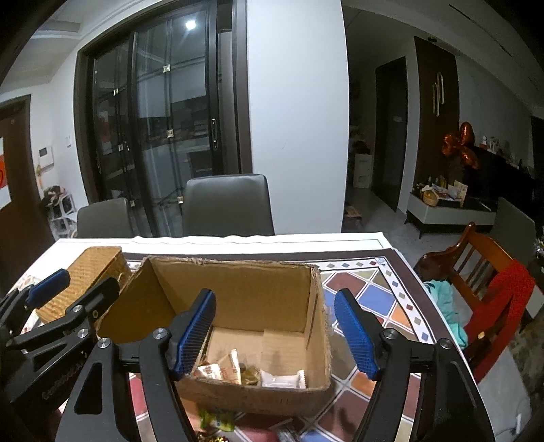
[request] Nearer to camera: pixel (440,320), or pixel (363,85)?
[reply] pixel (440,320)
[request] How far away does pixel (279,97) sit from the point where this was shot?
[reply] about 103.1cm
[request] What's the distance to pixel (179,72) from the camera position?
[reply] about 100.1cm
[request] What distance is pixel (387,203) from the camera at?
[reply] about 273.3cm
